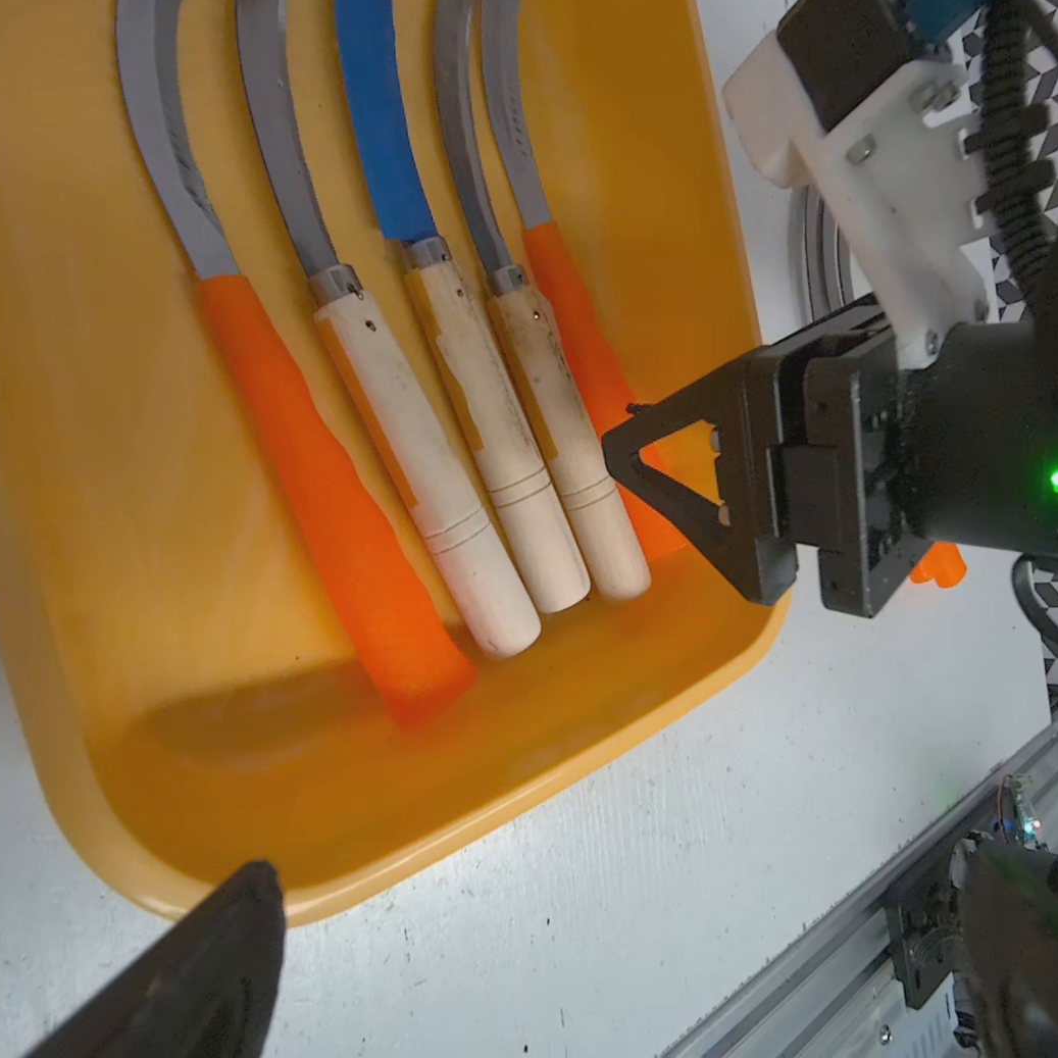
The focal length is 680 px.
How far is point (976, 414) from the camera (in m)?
0.171
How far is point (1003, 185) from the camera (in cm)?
16.7
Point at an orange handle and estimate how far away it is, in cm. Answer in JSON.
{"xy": [418, 668], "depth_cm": 22.6}
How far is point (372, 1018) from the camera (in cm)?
22.9
